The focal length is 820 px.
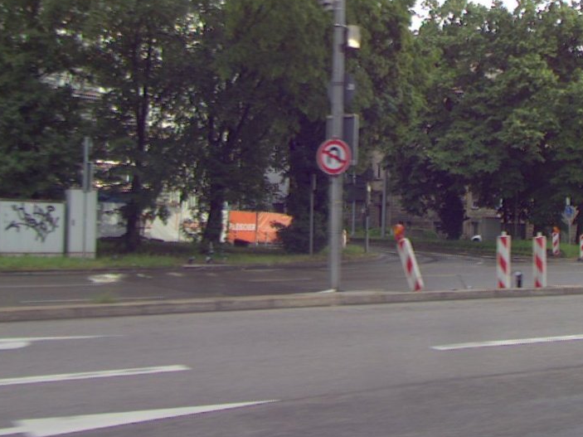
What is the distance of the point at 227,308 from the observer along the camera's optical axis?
38.0 ft

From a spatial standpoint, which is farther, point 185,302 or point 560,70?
point 560,70

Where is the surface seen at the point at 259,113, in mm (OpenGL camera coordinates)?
(-1425, 4560, -36861)

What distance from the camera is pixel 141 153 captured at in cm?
2838

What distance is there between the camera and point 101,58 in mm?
31642

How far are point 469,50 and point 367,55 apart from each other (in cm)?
2460

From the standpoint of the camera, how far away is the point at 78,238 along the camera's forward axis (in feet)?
91.0

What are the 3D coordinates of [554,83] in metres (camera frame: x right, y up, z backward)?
(15.61, 7.69, -47.91)

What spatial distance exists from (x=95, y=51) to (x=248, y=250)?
8.86 m

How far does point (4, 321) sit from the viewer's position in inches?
396

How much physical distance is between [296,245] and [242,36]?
9.60 metres

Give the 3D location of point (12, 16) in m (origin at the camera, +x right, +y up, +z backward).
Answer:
(-10.02, 6.95, -29.53)

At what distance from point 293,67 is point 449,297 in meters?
14.2

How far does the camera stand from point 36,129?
2851cm

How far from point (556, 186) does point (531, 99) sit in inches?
208

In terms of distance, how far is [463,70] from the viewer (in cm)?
5534

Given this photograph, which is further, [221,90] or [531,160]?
[531,160]

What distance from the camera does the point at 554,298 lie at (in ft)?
45.2

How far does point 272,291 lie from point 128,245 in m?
18.9

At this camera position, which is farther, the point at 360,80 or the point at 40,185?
the point at 360,80

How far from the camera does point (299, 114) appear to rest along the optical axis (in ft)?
109

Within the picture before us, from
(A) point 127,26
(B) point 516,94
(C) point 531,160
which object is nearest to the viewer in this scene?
(A) point 127,26

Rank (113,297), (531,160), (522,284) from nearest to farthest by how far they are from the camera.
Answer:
(113,297) < (522,284) < (531,160)
